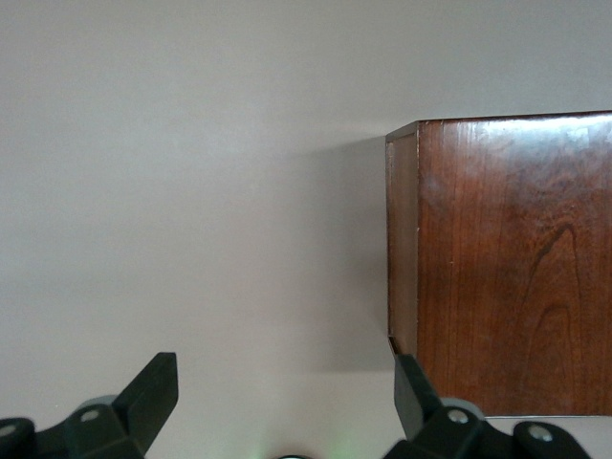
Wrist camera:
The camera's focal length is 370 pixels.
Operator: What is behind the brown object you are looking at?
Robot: A plain, pale surface
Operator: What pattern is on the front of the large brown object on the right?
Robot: It has a wood grain pattern with darker streaks and curved lines.
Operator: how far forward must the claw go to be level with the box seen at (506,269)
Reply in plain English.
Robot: Roughly 9.3 inches.
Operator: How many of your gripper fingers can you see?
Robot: I can see two gripper fingers.
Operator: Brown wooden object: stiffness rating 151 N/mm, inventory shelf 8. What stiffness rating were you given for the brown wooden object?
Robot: Its stiffness rating is 151 N/mm.
